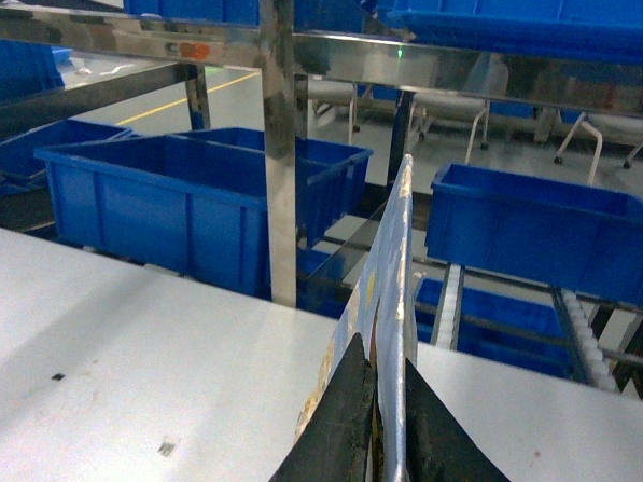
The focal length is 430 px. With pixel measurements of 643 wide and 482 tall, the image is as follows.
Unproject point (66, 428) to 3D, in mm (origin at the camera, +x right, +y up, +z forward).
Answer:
(-258, -190, 441)

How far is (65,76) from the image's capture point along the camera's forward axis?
43.11 inches

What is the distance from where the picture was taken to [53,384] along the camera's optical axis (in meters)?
0.49

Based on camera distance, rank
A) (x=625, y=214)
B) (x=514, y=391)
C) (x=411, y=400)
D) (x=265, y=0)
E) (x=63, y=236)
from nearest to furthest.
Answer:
1. (x=411, y=400)
2. (x=265, y=0)
3. (x=514, y=391)
4. (x=63, y=236)
5. (x=625, y=214)

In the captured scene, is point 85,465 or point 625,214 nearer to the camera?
point 85,465

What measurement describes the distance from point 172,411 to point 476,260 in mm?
693

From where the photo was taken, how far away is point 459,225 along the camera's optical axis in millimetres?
909

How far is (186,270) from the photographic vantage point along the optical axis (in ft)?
2.43

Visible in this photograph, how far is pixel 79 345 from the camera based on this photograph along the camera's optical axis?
0.54m

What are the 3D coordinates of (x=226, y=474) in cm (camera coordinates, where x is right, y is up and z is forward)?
(-8.8, -21.8, 40.1)

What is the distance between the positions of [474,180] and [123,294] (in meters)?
0.88

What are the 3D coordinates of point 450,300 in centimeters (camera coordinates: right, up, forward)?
(23.7, -10.9, 78.4)

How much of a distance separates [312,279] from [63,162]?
48.2 cm

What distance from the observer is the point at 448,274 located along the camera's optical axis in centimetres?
89.8

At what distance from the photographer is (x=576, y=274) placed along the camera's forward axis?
86.8cm

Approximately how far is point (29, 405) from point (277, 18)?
1.549ft

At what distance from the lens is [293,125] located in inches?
18.46

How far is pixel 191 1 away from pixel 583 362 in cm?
89.5

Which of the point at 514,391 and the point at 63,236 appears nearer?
the point at 514,391

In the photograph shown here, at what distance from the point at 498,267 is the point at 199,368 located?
2.191 feet

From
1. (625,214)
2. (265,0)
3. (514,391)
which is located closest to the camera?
(265,0)

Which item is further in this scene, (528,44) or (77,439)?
(77,439)

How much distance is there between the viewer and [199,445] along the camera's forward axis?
16.76 inches
